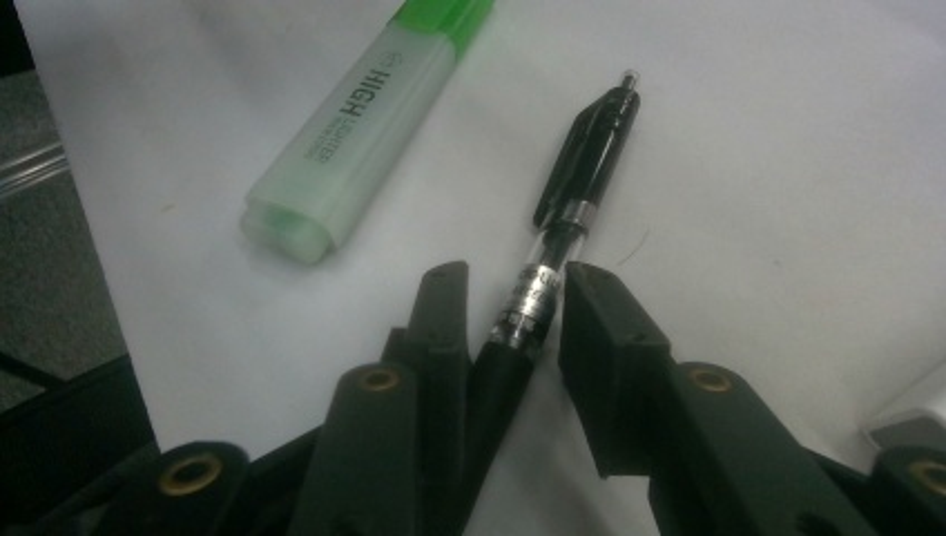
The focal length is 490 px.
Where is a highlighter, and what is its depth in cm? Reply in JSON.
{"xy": [311, 195], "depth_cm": 11.5}
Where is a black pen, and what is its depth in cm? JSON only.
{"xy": [572, 195], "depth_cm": 12.3}
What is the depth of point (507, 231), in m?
0.127
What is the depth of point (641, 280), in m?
0.120
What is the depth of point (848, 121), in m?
0.146
